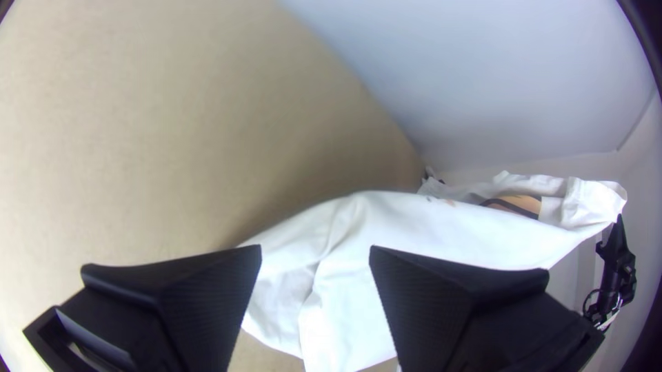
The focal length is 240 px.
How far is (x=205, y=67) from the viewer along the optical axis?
7.44 inches

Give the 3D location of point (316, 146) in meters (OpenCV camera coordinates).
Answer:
(0.003, -0.059, 0.313)

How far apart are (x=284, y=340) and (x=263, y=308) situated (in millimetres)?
51

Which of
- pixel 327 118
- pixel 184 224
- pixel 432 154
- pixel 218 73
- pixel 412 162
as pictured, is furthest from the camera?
pixel 432 154

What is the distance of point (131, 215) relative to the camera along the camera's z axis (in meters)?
0.135

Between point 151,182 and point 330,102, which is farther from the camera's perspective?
point 330,102

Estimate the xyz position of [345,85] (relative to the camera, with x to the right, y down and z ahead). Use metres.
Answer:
(0.057, -0.190, 0.397)

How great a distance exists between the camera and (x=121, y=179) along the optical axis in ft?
0.428

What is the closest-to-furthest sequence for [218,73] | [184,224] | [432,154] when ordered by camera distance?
[184,224], [218,73], [432,154]

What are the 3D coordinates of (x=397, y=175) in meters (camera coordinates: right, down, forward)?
(0.201, -0.037, 0.550)

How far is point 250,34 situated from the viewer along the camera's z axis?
0.768ft

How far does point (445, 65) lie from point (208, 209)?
57.4cm

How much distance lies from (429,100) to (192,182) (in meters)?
0.646

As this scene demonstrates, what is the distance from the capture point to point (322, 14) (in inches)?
14.87

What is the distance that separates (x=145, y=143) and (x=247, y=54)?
15.4 cm

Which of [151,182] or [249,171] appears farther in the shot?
[249,171]

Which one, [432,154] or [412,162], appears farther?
[432,154]

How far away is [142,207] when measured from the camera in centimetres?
14.3

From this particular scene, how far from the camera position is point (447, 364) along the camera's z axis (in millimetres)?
47

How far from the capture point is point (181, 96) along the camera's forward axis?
17.2 cm

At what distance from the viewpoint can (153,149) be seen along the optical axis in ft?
0.500

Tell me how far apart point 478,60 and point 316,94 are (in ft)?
1.400

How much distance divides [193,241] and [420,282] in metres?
0.172
